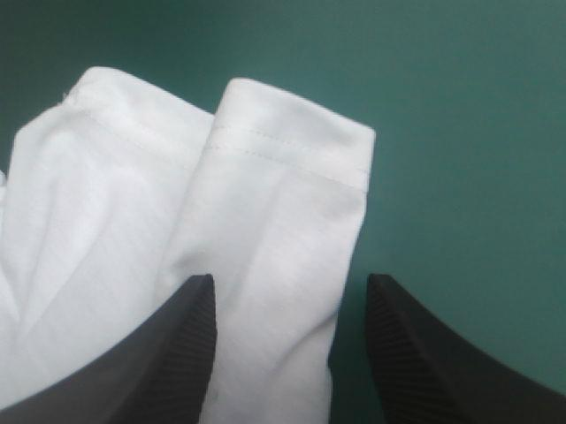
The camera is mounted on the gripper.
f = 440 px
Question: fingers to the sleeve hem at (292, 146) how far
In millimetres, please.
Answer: 54

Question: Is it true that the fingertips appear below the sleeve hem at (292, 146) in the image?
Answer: yes

